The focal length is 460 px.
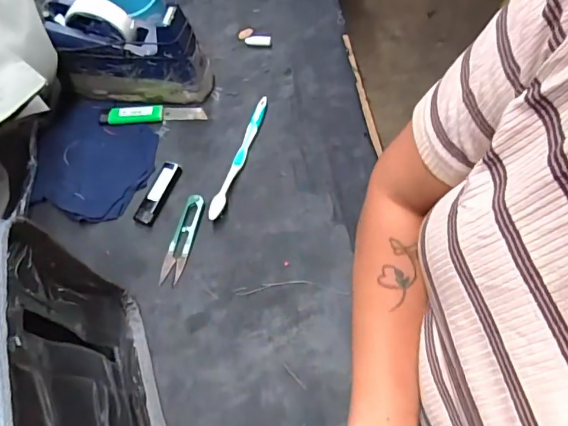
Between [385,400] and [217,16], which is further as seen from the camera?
[217,16]

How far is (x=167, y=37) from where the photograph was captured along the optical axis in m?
0.498

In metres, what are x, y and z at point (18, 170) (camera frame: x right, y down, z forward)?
(-0.315, -0.051, 0.522)

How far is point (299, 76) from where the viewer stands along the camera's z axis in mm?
589

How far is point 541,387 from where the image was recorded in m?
0.223

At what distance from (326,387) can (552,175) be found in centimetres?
28.4

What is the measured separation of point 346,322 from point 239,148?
23.8cm

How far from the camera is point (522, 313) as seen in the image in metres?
0.229

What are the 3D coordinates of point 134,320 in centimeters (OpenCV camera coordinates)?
(-15.0, 10.5, 45.5)

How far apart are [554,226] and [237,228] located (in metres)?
0.333

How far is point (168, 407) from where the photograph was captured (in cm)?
42.6

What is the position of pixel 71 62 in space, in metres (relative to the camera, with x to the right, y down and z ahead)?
(-0.266, -0.189, 0.544)

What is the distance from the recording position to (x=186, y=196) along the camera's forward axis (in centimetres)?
51.5

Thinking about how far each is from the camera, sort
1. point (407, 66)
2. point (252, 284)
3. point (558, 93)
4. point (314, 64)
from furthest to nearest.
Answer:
point (407, 66) > point (314, 64) > point (252, 284) > point (558, 93)

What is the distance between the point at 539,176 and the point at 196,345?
340mm

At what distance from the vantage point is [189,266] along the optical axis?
0.482 meters

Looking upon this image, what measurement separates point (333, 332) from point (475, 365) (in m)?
0.199

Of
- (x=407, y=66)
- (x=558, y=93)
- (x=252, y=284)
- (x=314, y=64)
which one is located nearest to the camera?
(x=558, y=93)

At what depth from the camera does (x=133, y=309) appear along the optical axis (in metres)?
0.458

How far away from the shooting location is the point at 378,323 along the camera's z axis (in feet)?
1.179

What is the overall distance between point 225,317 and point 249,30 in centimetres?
40.9
